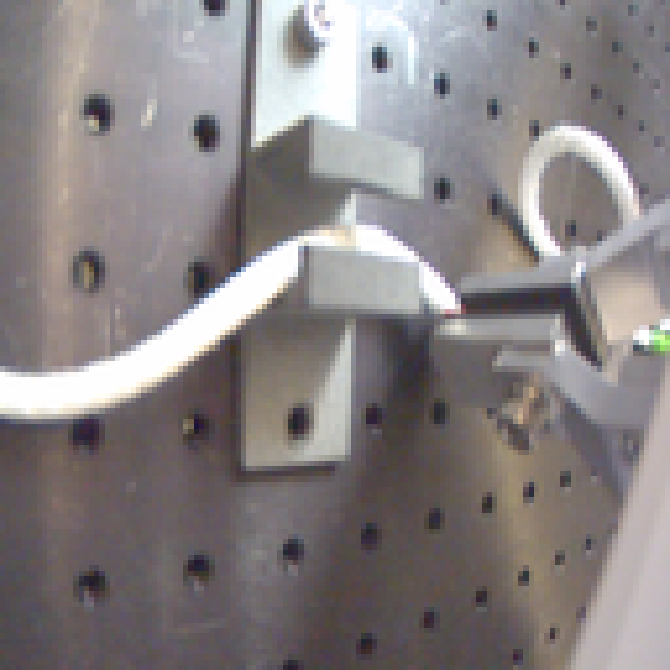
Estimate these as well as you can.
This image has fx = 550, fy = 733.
how far away is the grey clip located at (321, 248) from the camera in this shot
Give it in centimetres. Round it. If it isn't there, say "n/a". Roughly 10 centimeters
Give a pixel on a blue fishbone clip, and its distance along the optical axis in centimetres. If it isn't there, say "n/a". n/a
